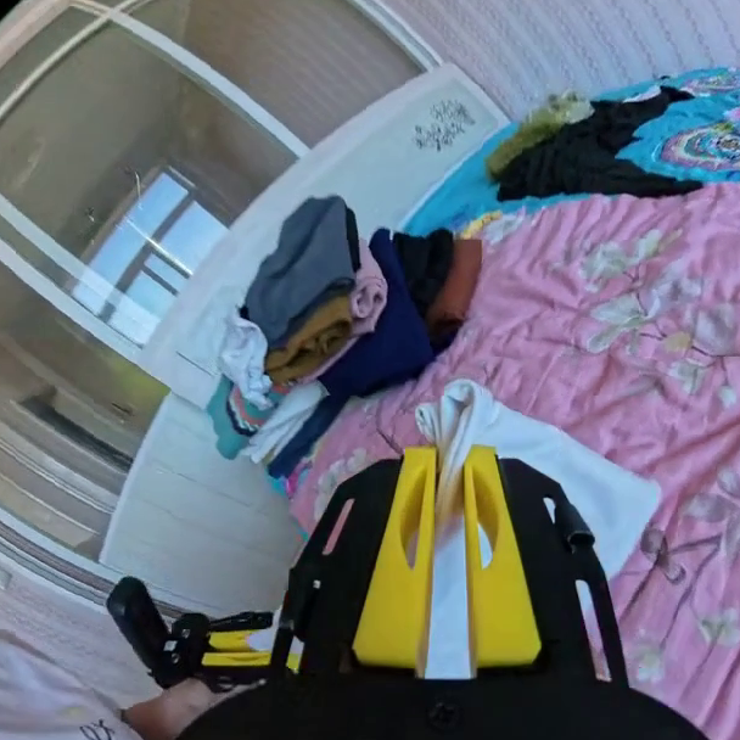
[request] Point (526, 617) and point (320, 282): which one is nearer to the camera?
[reply] Point (526, 617)
[request] Taking 190 centimetres as the threshold, is point (147, 404) beyond it from the camera? (yes/no)
[reply] No
[request] Looking at this photo, what's the depth of point (349, 373)? Use cm.
[reply] 56.2 centimetres
[request] Next: point (225, 511) or point (700, 224), which is closer to the camera?
[reply] Point (700, 224)
